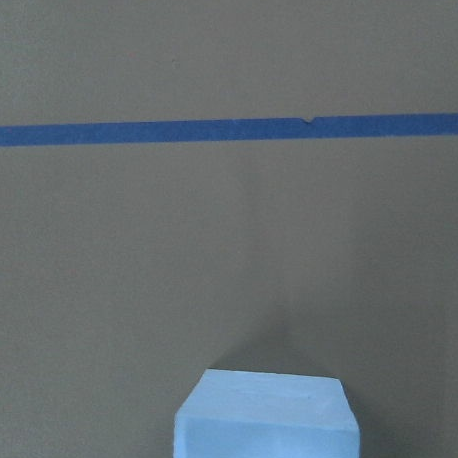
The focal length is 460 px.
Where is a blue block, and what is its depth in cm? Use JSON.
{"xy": [244, 424], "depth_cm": 14.9}
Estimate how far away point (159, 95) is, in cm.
22.3
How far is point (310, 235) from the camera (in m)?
0.216
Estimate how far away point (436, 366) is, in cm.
21.1
